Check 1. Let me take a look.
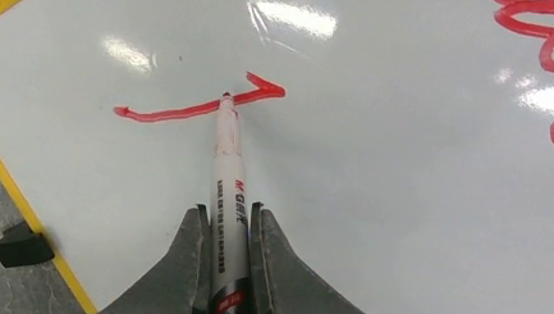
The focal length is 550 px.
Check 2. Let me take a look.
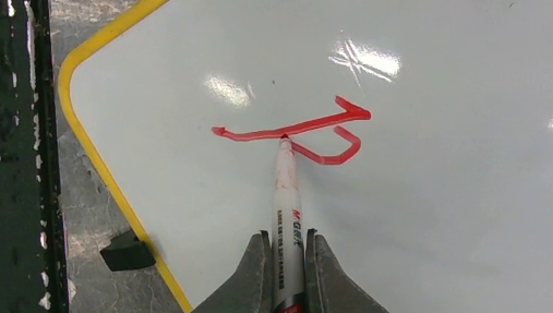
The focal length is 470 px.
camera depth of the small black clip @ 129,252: 232mm.
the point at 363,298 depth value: 89mm.
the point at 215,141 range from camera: 198mm.
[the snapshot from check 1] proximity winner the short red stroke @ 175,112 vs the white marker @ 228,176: The white marker.
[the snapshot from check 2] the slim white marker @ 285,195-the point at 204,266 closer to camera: The slim white marker @ 285,195.
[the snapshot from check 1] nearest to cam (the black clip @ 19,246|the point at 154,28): The point at 154,28.
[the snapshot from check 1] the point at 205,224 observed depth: 123mm.
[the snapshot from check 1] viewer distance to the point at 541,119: 172mm.
